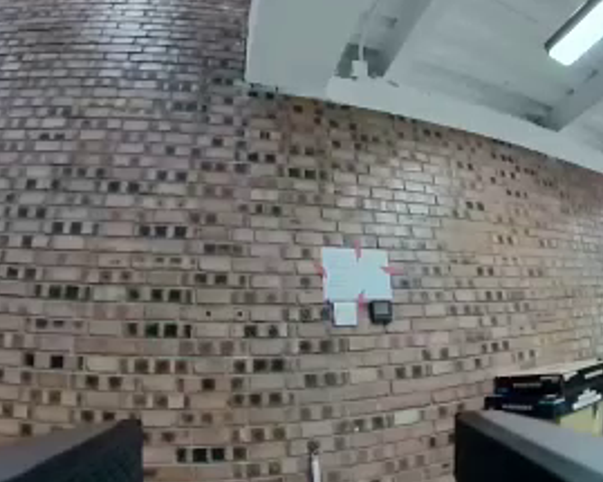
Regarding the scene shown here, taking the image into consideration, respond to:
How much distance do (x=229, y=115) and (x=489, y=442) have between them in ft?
5.137

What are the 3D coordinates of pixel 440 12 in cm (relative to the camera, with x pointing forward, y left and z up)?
(135.4, -64.7, 106.9)

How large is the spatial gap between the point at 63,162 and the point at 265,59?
0.978 metres

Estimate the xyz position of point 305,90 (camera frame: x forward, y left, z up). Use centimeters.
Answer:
(160.6, -2.4, 74.7)

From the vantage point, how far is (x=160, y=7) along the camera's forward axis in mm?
1618

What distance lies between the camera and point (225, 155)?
138.3 centimetres

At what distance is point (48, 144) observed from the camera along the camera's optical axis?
1.209 m

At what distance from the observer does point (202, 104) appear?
4.746ft

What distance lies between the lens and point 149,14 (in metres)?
1.581

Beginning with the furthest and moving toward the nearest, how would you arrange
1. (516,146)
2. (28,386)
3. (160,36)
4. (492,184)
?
(516,146), (492,184), (160,36), (28,386)

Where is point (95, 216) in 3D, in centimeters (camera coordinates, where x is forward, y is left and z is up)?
(116.8, 78.1, 9.7)

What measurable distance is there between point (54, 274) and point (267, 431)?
94.2cm

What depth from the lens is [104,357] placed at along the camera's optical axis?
1.016m

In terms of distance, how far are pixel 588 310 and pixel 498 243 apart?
2.577ft

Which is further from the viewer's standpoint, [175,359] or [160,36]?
[160,36]

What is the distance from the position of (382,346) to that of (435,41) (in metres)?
1.679

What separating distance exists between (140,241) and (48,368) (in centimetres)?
55.9

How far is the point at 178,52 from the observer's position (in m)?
1.523

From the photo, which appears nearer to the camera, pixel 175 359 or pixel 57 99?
pixel 175 359

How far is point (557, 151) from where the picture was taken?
2033mm

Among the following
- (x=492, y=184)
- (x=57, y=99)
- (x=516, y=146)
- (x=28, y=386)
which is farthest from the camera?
(x=516, y=146)

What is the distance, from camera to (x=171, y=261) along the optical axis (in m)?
1.186

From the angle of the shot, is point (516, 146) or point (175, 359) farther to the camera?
point (516, 146)
